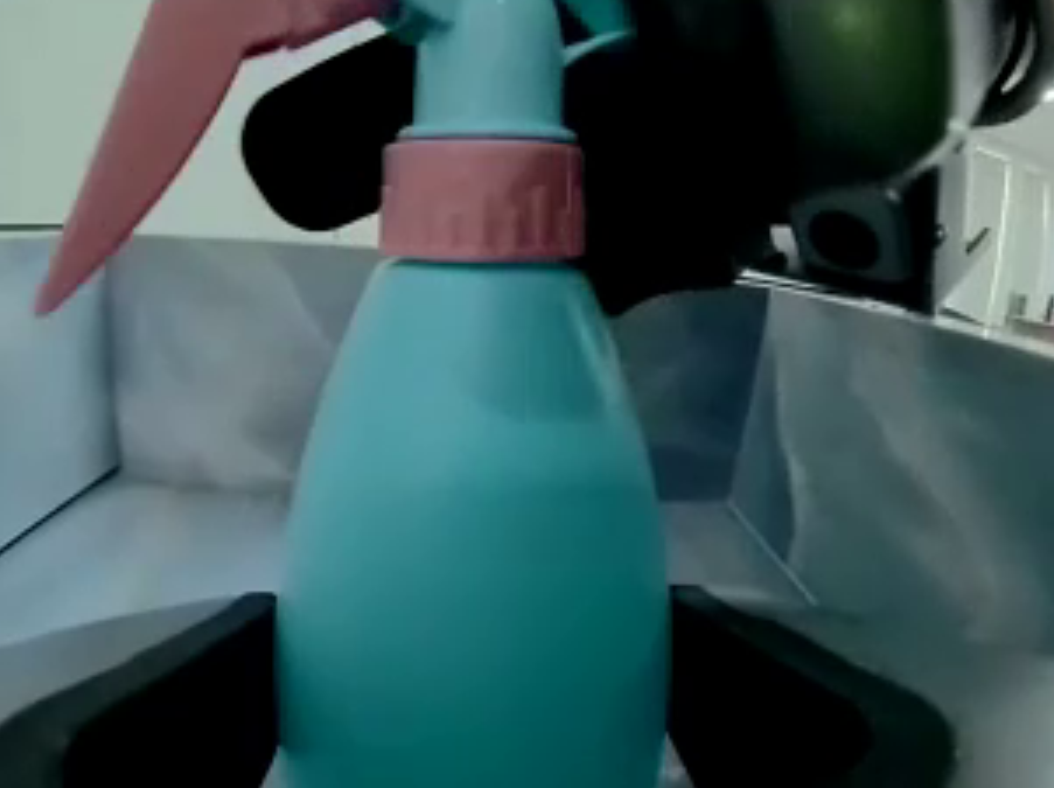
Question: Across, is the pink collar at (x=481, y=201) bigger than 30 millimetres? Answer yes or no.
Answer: no

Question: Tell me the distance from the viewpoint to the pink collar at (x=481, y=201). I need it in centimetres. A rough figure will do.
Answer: 7 centimetres

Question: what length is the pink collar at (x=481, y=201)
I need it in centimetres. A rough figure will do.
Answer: 3 centimetres

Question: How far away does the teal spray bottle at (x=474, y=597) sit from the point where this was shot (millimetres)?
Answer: 60 millimetres

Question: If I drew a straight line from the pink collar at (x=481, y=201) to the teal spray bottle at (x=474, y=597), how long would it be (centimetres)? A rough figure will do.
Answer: 5 centimetres

